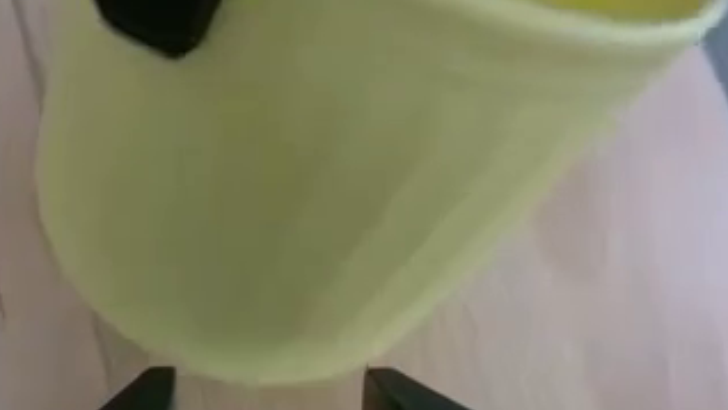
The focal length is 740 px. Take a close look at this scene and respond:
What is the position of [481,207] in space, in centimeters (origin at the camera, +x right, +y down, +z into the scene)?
(1.4, 0.0, 9.9)

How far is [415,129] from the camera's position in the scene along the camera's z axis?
0.275 ft

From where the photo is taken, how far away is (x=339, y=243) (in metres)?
0.097

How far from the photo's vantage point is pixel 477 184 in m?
0.094

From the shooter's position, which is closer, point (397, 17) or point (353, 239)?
point (397, 17)

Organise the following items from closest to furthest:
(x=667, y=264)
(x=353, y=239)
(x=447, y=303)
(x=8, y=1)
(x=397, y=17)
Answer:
(x=397, y=17) < (x=353, y=239) < (x=447, y=303) < (x=667, y=264) < (x=8, y=1)

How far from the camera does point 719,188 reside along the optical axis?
23.7 centimetres

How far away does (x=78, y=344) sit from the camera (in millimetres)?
285

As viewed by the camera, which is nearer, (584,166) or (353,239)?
(353,239)

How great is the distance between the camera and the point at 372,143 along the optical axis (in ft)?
0.277

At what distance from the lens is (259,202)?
3.60 inches

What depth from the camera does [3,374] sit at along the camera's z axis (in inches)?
10.62

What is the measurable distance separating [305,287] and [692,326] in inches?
5.85

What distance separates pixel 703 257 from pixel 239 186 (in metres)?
0.173

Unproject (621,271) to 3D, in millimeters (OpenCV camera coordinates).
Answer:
(67, 18, 214)

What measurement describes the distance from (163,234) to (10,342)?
0.215m

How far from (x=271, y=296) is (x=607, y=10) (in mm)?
72

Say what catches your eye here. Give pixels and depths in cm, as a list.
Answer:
- mug (337,138): 8.4 cm
